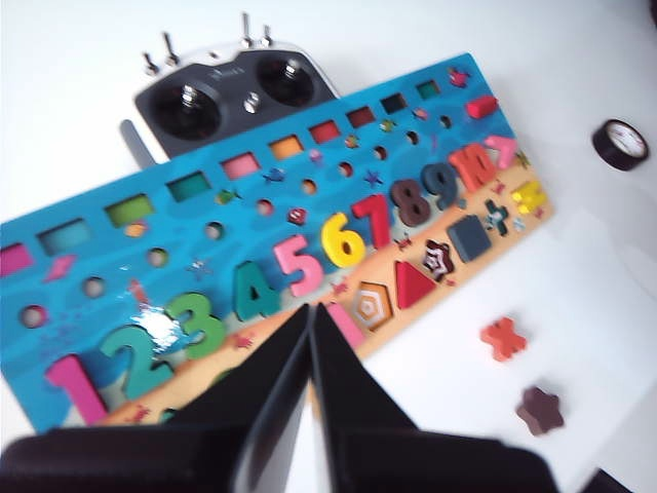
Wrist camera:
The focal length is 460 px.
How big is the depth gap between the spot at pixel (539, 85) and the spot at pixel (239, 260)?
252 millimetres

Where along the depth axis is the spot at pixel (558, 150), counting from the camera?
512 millimetres

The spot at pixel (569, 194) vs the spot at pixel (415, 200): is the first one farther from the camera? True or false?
True

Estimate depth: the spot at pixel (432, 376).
345 millimetres

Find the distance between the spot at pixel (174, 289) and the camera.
285 millimetres

